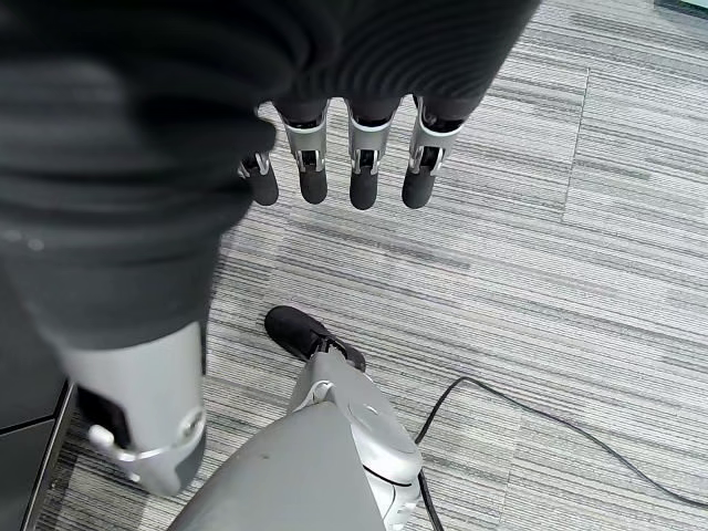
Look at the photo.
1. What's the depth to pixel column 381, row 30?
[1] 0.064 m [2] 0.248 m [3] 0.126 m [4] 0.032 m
1
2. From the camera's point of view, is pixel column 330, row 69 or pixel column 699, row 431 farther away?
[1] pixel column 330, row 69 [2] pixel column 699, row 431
2
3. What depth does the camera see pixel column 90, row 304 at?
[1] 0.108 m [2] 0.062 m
2
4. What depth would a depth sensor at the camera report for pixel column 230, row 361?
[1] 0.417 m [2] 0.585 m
2
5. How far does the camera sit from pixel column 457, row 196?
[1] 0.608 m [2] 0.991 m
1
